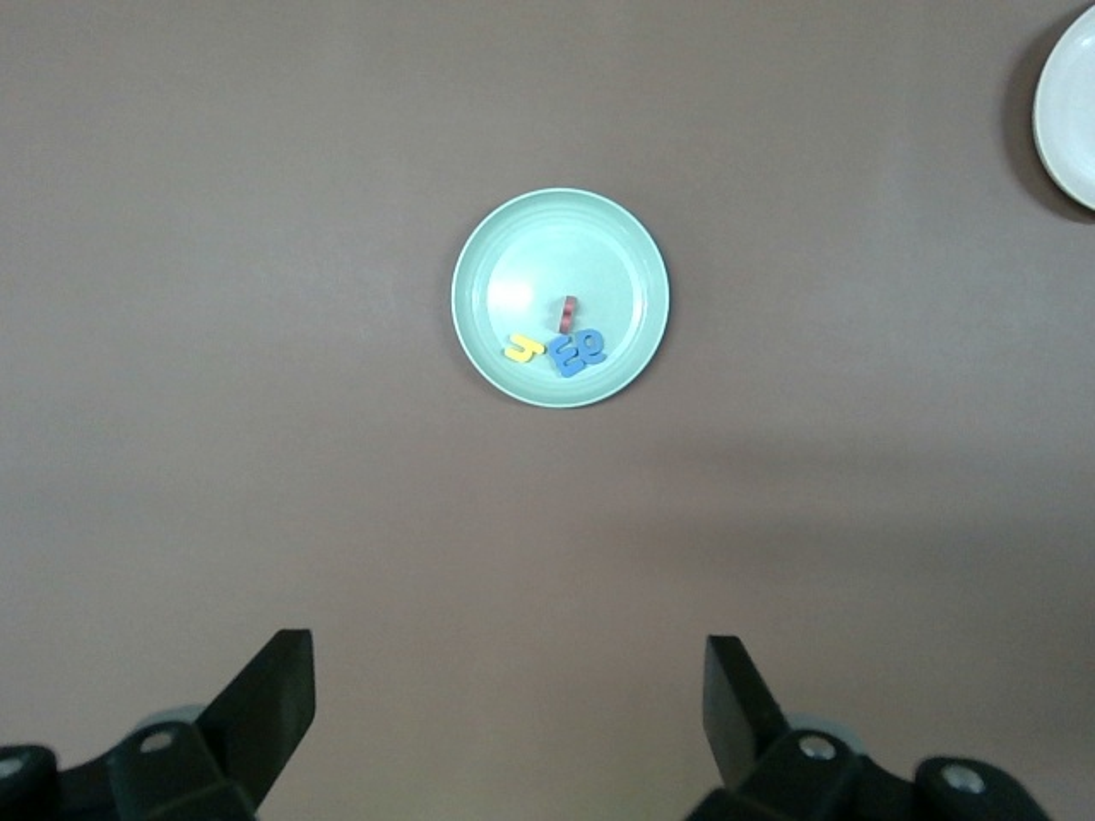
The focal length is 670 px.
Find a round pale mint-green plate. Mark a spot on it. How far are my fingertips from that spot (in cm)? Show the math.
Where the fingertips would meet: pixel (511, 668), depth ≈ 16.4 cm
Round pale mint-green plate: pixel (550, 247), depth ≈ 62.3 cm
Ahead = object depth − fingertip depth = 62.3 − 16.4 = 45.9 cm
Right of the fingertips ≈ 0.8 cm
Down from the fingertips ≈ -22.3 cm
Straight-line distance = √(ahead² + right² + down²) = √(45.9² + 0.8² + (-22.3)²) = 51.0 cm
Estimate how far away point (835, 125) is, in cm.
61.1
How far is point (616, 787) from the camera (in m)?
0.685
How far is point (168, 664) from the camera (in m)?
0.679
